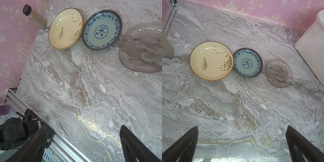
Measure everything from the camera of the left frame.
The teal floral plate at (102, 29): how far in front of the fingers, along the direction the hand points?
33.4 cm
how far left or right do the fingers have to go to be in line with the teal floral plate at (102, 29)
right by 8.0 cm
